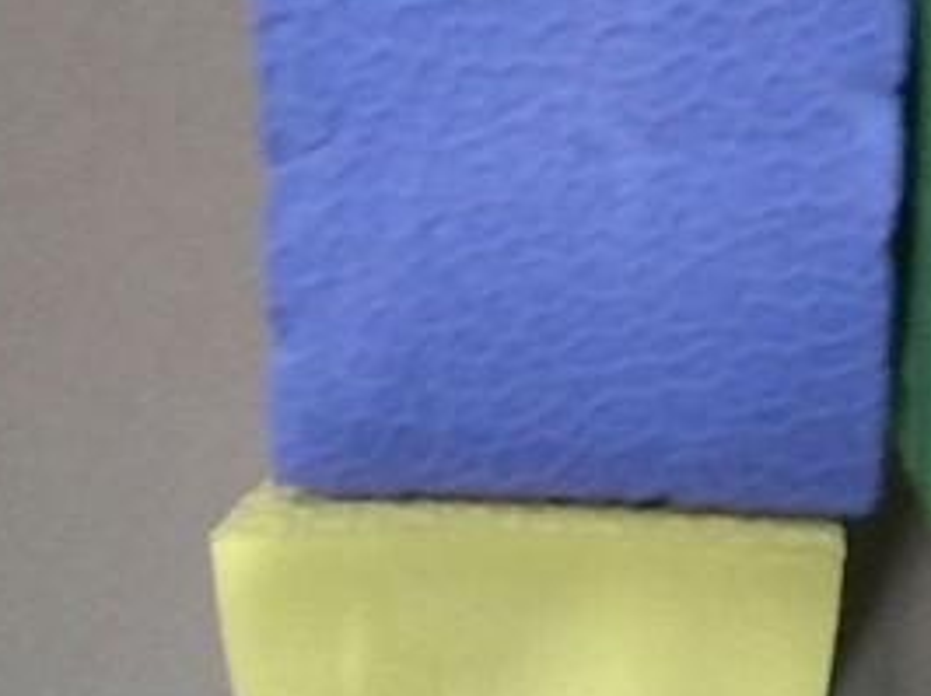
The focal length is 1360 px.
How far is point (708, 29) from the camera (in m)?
0.117
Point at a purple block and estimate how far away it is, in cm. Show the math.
Pixel: (589, 113)
Edge pixels: (271, 192), (897, 192)
Span in the image = 897 - 271 = 626 px
Physical span ≈ 5.6 cm
Distance from the camera = focal length · physical span / span in the image = 1360 · 5.6 / 626 = 12.2 cm
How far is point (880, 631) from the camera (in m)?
0.188
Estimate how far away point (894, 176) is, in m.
0.117
